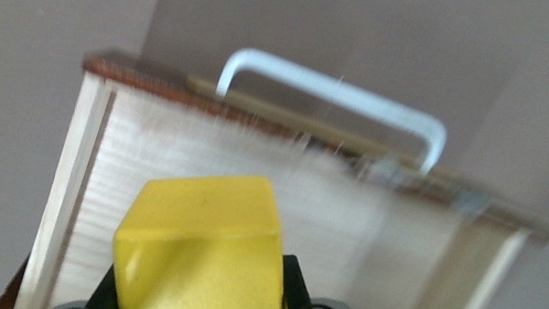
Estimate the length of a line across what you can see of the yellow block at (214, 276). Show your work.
Actual span ≈ 4.7 cm
Edges: (116, 280), (282, 274)
Span in pixels = √((282 - 116)² + (280 - 274)²) = 166 px
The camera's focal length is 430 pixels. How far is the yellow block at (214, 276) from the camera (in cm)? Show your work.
Depth = focal length × actual span / span in pixels = 430 × 4.7 / 166 = 12.2 cm
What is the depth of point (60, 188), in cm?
27.3
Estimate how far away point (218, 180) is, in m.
0.160
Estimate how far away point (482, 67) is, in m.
0.420
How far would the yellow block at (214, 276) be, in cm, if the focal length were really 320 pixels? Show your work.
Depth = focal length × actual span / span in pixels = 320 × 4.7 / 166 = 9.1 cm
